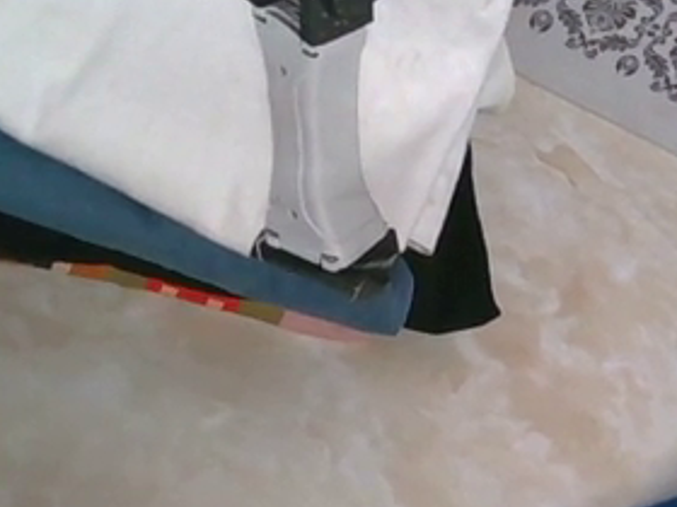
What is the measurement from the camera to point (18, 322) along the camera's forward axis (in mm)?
409

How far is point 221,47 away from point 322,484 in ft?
0.60

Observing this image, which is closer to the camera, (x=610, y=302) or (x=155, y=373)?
(x=155, y=373)

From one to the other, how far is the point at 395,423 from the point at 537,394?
8.2 cm

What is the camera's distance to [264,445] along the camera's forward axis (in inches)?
16.10

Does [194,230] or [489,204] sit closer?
[194,230]

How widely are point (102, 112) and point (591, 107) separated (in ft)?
1.19

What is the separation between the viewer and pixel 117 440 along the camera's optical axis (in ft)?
1.28

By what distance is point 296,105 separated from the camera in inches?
14.71

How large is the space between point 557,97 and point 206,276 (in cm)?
31.8

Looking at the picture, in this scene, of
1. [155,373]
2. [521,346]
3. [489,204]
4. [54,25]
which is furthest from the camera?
[489,204]

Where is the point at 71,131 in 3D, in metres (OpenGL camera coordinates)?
(-0.093, 0.042, -0.348)

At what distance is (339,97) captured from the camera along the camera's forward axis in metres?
0.38

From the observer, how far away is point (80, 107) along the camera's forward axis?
34.8 centimetres

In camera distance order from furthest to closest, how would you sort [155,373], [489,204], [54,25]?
1. [489,204]
2. [155,373]
3. [54,25]

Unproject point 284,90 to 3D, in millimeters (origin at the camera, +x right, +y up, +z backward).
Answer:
(-20, 61, -373)

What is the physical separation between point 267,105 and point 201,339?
4.62 inches

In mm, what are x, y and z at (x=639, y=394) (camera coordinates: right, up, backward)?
(160, -75, -491)

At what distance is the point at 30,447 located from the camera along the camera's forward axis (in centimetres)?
37.8

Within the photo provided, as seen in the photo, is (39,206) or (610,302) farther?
(610,302)

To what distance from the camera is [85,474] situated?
0.38 m

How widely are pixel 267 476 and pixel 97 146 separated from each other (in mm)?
152

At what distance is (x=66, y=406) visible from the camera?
393mm
